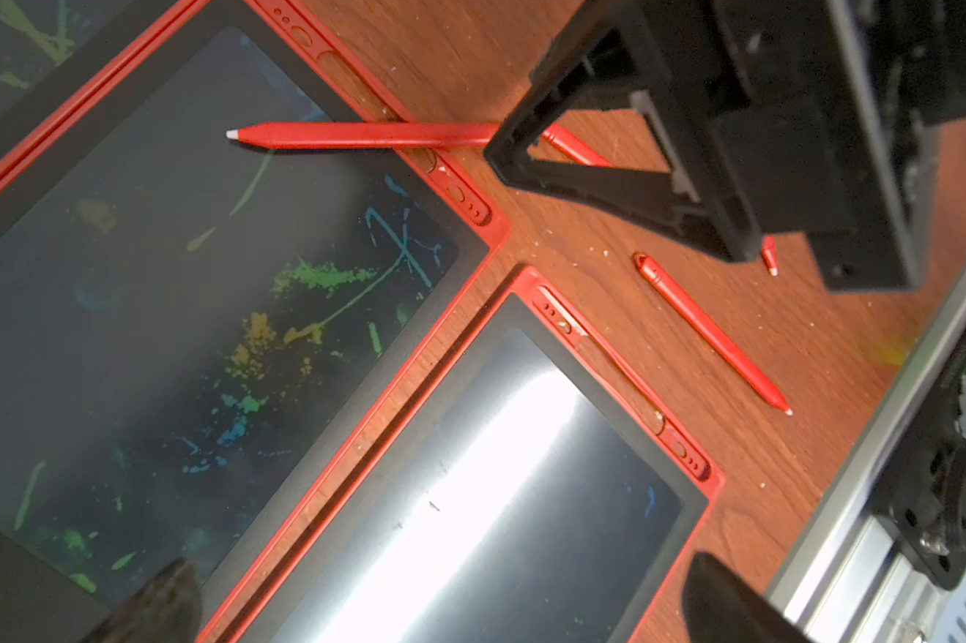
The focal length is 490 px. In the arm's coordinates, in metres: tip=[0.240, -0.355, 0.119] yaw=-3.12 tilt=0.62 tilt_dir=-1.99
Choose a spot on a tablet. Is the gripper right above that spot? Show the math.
Tablet: pixel (464, 596)
Spot straight below the gripper: (374, 452)
Error right in the image ≈ 0.037 m
Error up in the image ≈ -0.056 m
Image right, in the arm's axes = (cos(yaw), sin(yaw)) = (cos(-3.12), sin(-3.12)) = (-1.000, -0.022)
Image up, in the arm's axes = (-sin(yaw), cos(yaw)) = (0.022, -1.000)
Move = error right · image right + error up · image up = 0.037 · (-1.000, -0.022) + (-0.056) · (0.022, -1.000) = (-0.038, 0.055) m
New position = tip + move = (0.240, -0.355) + (-0.038, 0.055) = (0.202, -0.300) m
Distance to move = √((-0.038)² + 0.055²) = 0.067 m
Lined up (within 0.02 m)? 0.067 ≥ 0.02, so no
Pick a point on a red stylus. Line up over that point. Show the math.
Red stylus: pixel (649, 270)
Spot straight below the gripper: (374, 452)
Error right in the image ≈ 0.128 m
Error up in the image ≈ 0.069 m
Image right, in the arm's axes = (cos(yaw), sin(yaw)) = (cos(-3.12), sin(-3.12)) = (-1.000, -0.022)
Image up, in the arm's axes = (-sin(yaw), cos(yaw)) = (0.022, -1.000)
Move = error right · image right + error up · image up = 0.128 · (-1.000, -0.022) + 0.069 · (0.022, -1.000) = (-0.126, -0.072) m
New position = tip + move = (0.240, -0.355) + (-0.126, -0.072) = (0.114, -0.427) m
Distance to move = √((-0.126)² + (-0.072)²) = 0.145 m
Lined up before the move (within 0.02 m)? 0.145 ≥ 0.02, so no
